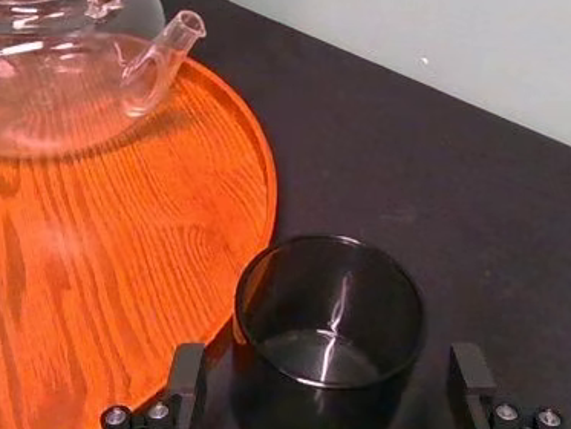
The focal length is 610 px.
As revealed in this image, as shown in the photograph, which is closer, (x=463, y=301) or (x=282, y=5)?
(x=463, y=301)

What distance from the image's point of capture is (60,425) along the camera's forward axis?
22.5 cm

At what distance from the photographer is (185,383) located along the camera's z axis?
0.542 feet

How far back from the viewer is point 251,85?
0.413m

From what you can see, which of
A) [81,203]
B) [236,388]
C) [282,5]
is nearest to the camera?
[236,388]

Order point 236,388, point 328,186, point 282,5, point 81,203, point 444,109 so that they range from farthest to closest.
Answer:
point 282,5 > point 444,109 > point 328,186 > point 81,203 > point 236,388

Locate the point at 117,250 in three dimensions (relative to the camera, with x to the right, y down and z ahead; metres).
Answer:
(-0.079, 0.017, 0.289)

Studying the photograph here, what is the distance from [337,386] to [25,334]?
140 millimetres

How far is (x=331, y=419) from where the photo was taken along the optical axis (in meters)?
0.194

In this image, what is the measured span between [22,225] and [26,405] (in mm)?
98

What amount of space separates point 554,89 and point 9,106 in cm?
32.6

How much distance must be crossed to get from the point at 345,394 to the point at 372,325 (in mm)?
63

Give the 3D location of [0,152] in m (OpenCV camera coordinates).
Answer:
(-0.149, -0.033, 0.318)

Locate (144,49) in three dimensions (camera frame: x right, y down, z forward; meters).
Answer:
(-0.072, -0.084, 0.306)

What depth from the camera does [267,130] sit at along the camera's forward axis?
0.374 meters

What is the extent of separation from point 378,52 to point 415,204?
6.70 inches

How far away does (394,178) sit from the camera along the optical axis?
34.8 centimetres

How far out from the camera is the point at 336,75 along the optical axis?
1.411 feet

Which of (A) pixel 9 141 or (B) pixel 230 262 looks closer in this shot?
(B) pixel 230 262

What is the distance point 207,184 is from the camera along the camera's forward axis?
1.075 feet

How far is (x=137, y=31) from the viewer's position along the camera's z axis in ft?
1.034

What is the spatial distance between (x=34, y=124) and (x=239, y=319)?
176mm
